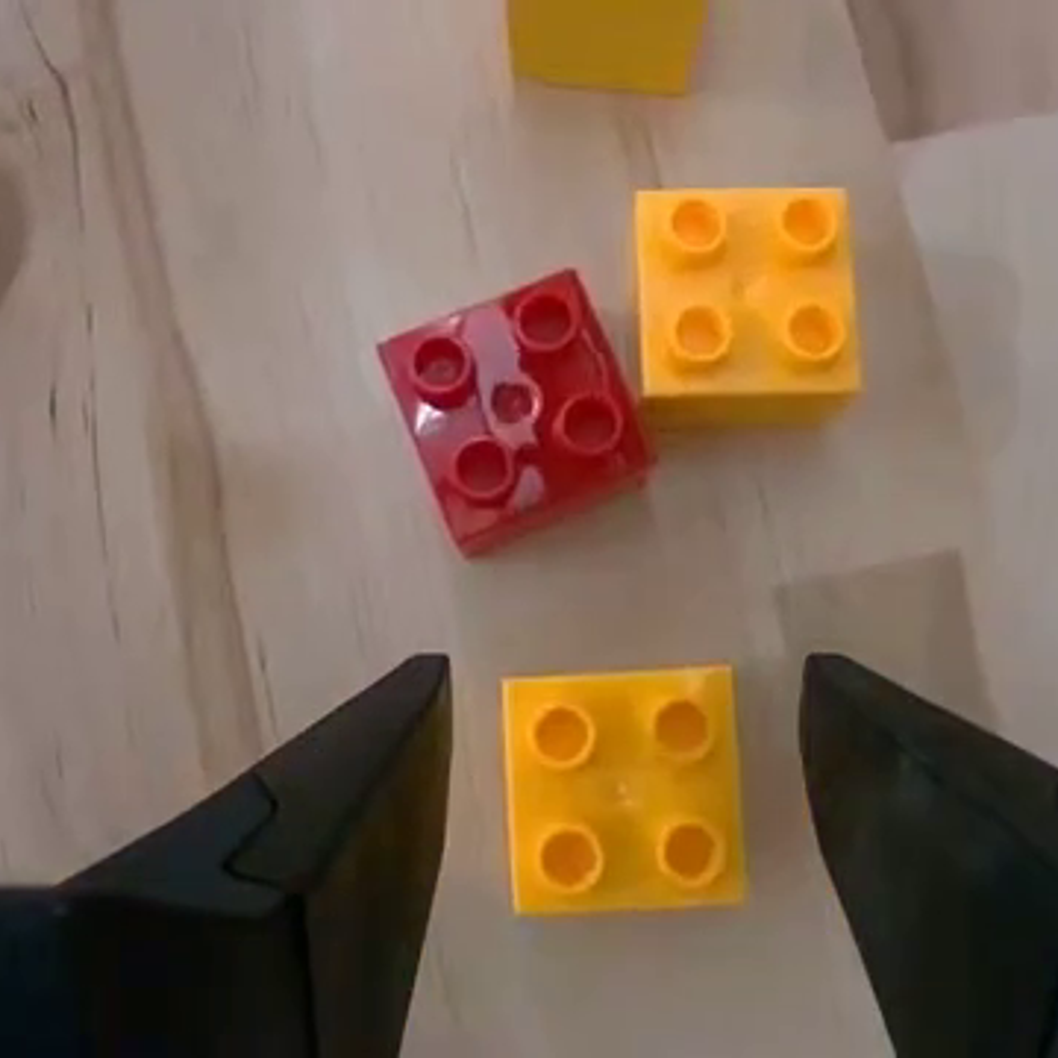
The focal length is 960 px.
What's the z-distance of the red block seen at 512,409 from the camera? (in inches) Just the number. Answer: 5.3
Between the red block seen at 512,409 and the yellow four-stud block seen at 621,780, how far is it? (in inches) Just the number. Answer: 2.1
Could you tell me the width of the yellow four-stud block seen at 621,780? (in inches) Just the number. Answer: 1.2
